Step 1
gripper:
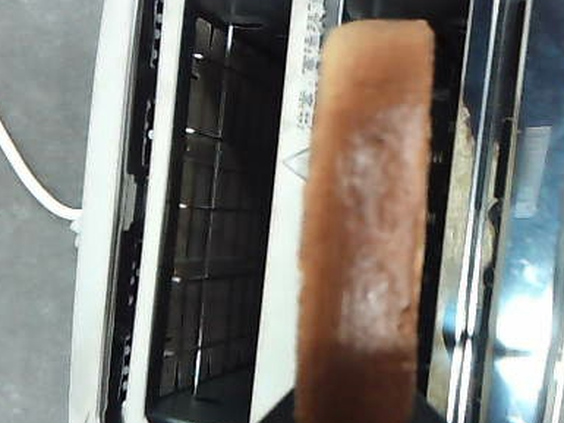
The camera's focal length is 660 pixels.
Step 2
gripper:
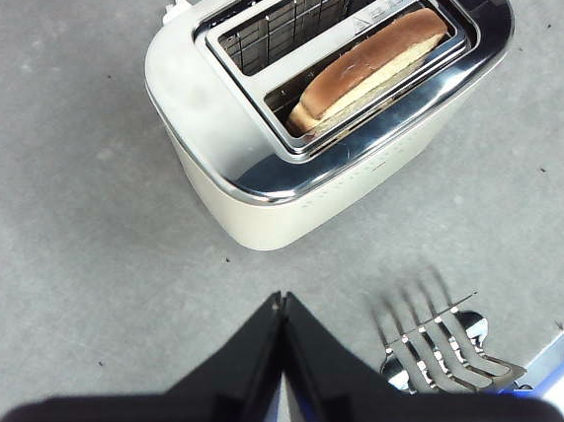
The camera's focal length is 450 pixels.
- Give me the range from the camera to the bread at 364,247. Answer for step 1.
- 8.7 centimetres
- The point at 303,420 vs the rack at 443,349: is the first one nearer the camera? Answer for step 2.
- yes
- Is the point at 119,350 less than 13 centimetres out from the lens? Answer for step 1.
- no
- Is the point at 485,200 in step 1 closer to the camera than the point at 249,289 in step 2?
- yes
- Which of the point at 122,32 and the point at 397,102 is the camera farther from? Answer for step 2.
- the point at 122,32
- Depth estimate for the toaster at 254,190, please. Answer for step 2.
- 27.1 centimetres
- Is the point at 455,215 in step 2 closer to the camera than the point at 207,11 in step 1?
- no
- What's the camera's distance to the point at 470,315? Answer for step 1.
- 17.4 centimetres
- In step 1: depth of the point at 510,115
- 17.4 centimetres
